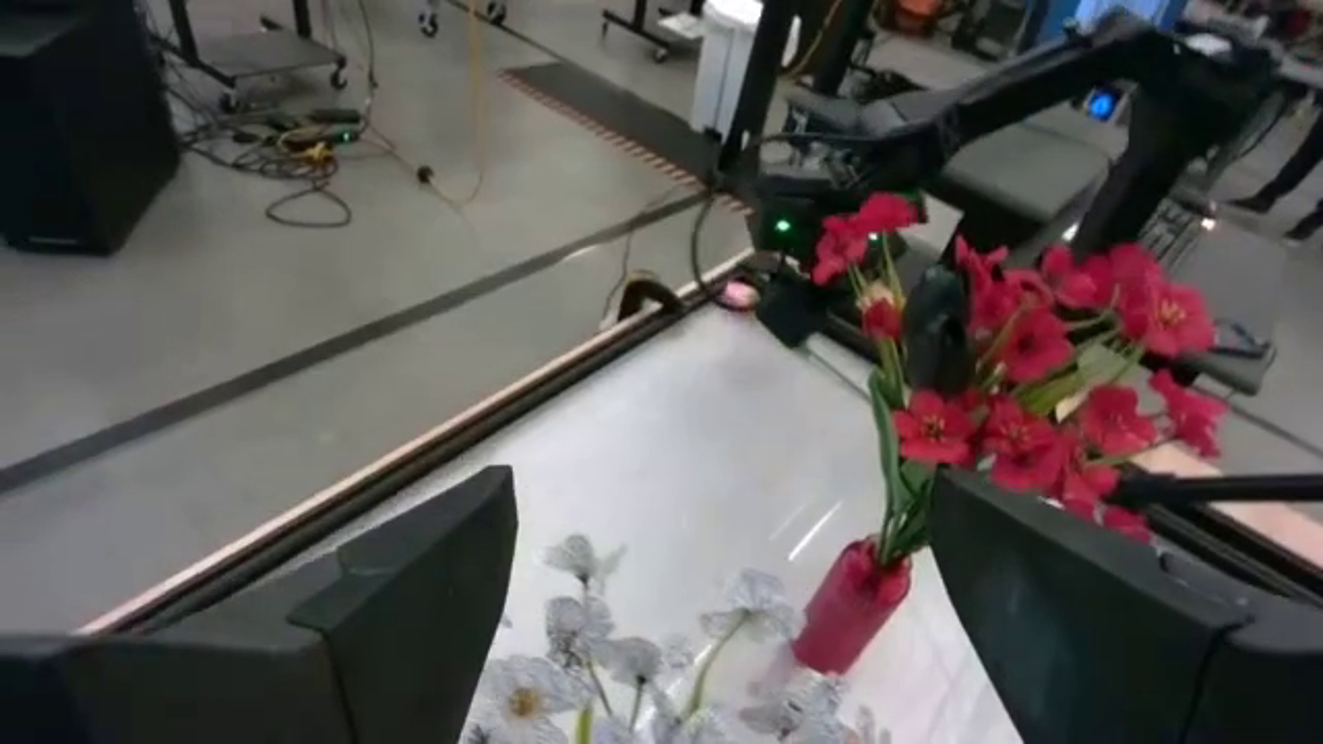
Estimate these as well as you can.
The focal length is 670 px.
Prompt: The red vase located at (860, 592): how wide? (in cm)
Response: 4.8

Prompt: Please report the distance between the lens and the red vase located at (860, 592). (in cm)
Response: 45.4

